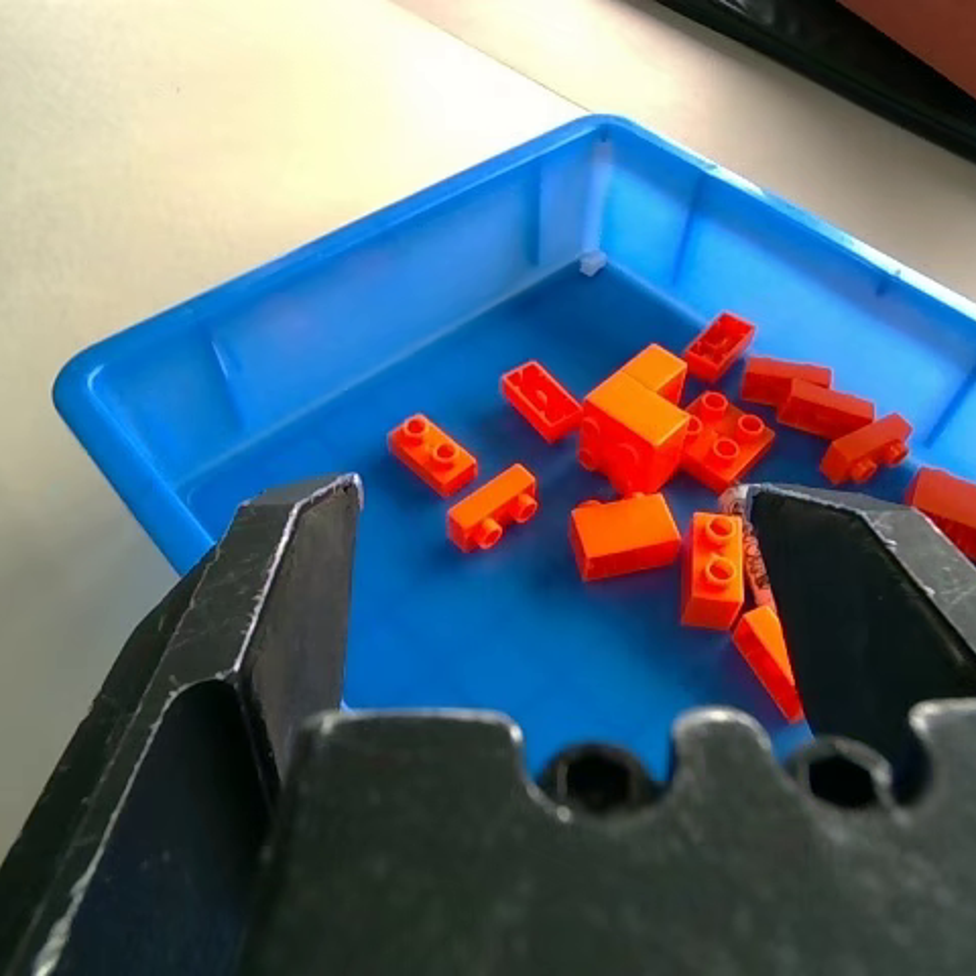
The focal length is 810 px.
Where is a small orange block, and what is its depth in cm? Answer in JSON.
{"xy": [499, 503], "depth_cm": 25.3}
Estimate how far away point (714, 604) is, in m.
0.233
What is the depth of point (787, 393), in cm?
28.8
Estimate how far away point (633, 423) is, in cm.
25.3
